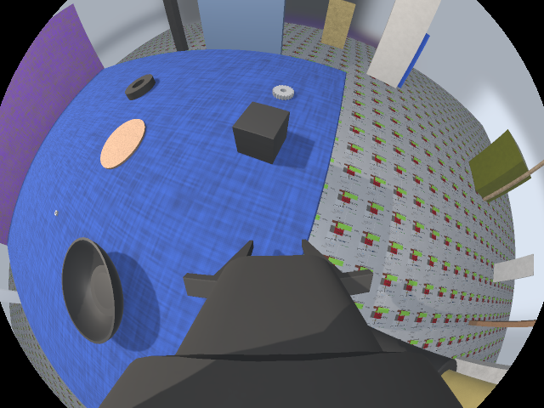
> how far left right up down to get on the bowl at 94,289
About 23.4 cm to the left and 7.6 cm down.
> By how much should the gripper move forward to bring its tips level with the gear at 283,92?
Something like 11.9 cm.
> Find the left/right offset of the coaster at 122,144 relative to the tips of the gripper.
About 24.5 cm to the left.
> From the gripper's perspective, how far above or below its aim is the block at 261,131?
Go 9.8 cm up.
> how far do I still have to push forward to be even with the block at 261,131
I'd say 2.9 cm.
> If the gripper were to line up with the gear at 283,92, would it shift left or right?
Right!
